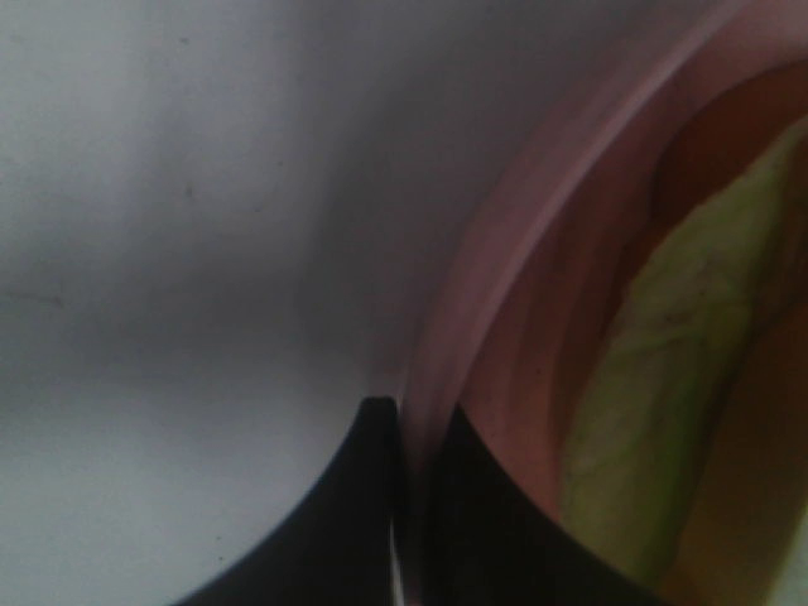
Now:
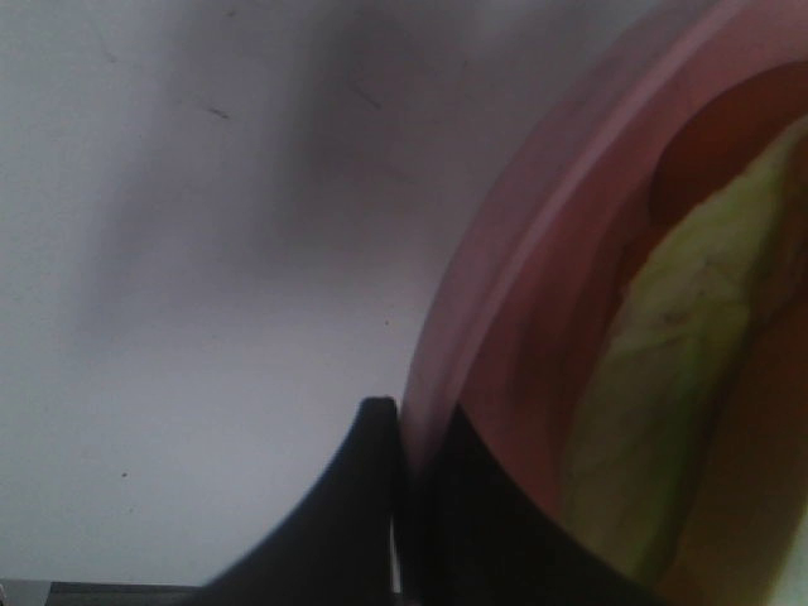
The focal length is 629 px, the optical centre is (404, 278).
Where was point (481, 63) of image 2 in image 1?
[209, 193]
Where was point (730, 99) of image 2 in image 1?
moved
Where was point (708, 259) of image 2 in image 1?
moved
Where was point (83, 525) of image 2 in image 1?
out of view
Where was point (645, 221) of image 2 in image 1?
moved
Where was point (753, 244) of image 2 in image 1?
moved
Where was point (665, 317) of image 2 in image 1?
moved
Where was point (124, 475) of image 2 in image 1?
out of view
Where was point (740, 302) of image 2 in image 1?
moved
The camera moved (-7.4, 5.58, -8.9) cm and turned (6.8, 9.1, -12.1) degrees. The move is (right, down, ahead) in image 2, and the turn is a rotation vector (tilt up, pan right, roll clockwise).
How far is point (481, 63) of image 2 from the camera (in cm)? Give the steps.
Same point in image 1: (209, 193)
Lens distortion: small
Corrected for the turn = (209, 193) rotated by (-6.8, -9.1, 12.1) degrees = (113, 213)
Disparity in x = 113 - 481 = -368 px
Pixels from centre = 113 - 404 = -291 px
Depth = (focal length × move right - pixels from centre × move ahead) / disparity = (629 × (-7.4) - (-291) × (-8.9)) / (-368) = (-4654.6 - 2589.9) / (-368) = -7244.5 / (-368) = 19.7 cm
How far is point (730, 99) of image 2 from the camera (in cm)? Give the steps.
Same point in image 1: it moved, so can't triangulate
Depth ≈ 11.8 cm
